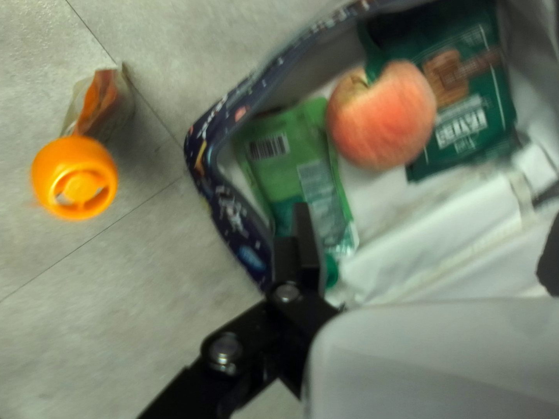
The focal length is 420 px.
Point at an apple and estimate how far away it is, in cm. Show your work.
Location: (382, 112)
Edges: (328, 128), (436, 104)
Size in pixels = √((436 − 328)² + (128 − 104)²) = 111 px
True size ≈ 7.2 cm
Distance = focal length × true size / size in pixels = 420 × 7.2 / 111 = 27.2 cm
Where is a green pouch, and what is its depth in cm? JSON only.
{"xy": [440, 35], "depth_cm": 29.3}
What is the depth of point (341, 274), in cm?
34.7
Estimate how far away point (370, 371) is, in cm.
7.1
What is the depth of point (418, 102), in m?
0.264
